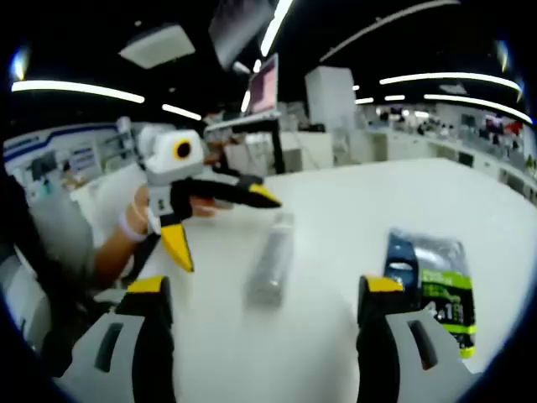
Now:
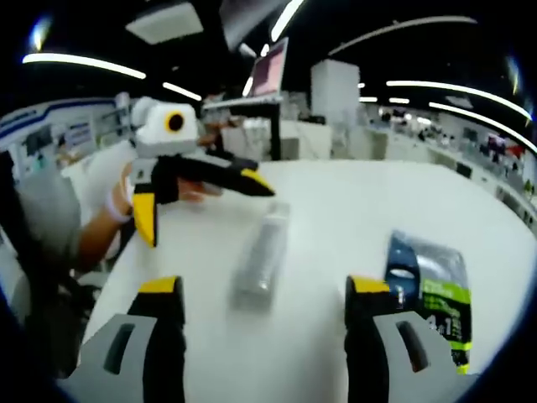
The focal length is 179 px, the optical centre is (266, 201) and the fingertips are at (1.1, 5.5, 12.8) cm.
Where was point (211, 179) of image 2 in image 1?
[221, 195]
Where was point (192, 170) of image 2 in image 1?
[203, 189]
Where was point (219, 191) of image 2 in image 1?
[229, 206]
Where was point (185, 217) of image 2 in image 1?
[200, 232]
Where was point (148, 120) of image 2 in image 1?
[156, 149]
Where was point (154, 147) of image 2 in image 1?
[166, 174]
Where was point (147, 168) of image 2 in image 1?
[165, 197]
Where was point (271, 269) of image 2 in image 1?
[280, 273]
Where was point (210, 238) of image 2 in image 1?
[223, 249]
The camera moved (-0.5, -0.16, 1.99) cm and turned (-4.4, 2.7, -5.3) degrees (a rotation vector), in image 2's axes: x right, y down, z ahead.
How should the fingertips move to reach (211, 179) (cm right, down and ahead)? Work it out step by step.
Match in image 1: (221, 195)
Lens distortion: small
With the camera's turn undone = (221, 195) rotated by (4.4, -2.7, 5.3) degrees = (213, 176)
Shift in y = 176 - 179 = -3 px, too small to triangulate
Depth by eye ≈ 21.5 cm
Right of the camera ≈ -6.9 cm
Down from the camera ≈ -2.7 cm
Offset = (right, down, depth) - fingertips = (-6.9, -2.7, 21.5) - (1.1, 5.5, 12.8) = (-8.0, -8.2, 8.7) cm
Between the fingers? no
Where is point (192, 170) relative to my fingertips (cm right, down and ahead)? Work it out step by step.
Match in image 1: (203, 189)
Lens distortion: small
With the camera's turn undone = (203, 189) rotated by (4.4, -2.7, 5.3) degrees = (195, 168)
Shift in x = 195 - 192 = 3 px, too small to triangulate
Depth by eye ≈ 21.0 cm
Right of the camera ≈ -9.3 cm
Down from the camera ≈ -3.8 cm
Offset = (right, down, depth) - fingertips = (-9.3, -3.8, 21.0) - (1.1, 5.5, 12.8) = (-10.4, -9.3, 8.2) cm
Between the fingers? no
